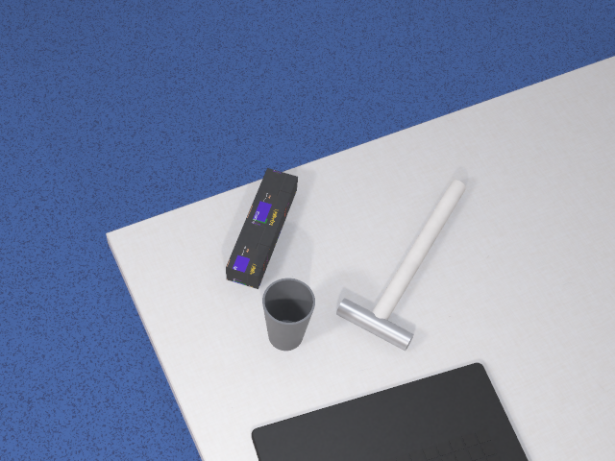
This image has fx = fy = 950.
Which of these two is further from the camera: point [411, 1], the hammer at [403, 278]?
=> Point [411, 1].
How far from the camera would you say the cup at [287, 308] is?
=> 1.32 m.
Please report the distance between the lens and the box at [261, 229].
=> 1.39 m.
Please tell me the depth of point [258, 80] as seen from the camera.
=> 2.81 m.
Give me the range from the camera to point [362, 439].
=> 1.25 m.
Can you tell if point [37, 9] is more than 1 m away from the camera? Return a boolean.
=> True
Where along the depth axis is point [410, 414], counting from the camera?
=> 1.27 m.
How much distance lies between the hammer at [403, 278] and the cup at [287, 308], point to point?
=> 0.18 m.
